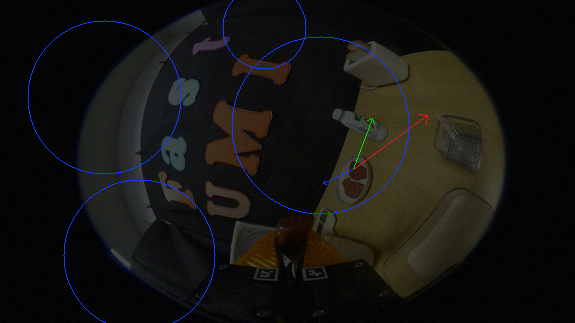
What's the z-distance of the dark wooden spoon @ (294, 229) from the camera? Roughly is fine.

Approximately 10 cm.

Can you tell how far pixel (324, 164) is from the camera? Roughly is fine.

Somewhere near 73 cm.

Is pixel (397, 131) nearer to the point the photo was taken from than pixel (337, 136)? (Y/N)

Y

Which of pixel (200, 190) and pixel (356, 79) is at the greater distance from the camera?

Pixel (200, 190) is further away.

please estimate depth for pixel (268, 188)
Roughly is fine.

It's 75 cm away.

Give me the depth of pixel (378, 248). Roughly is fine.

Approximately 28 cm.

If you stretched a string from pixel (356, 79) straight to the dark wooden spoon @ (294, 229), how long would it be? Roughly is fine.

Just about 80 cm.

